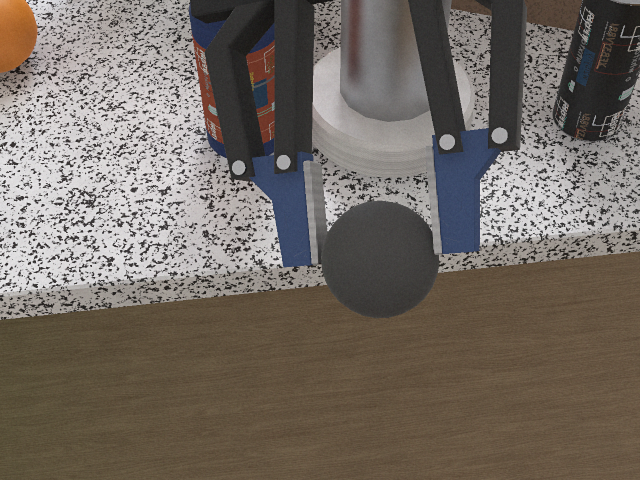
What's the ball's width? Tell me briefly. The estimated width of the ball is 3.3 cm.
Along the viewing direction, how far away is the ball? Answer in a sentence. The camera's distance to the ball comes out to 25.0 cm.
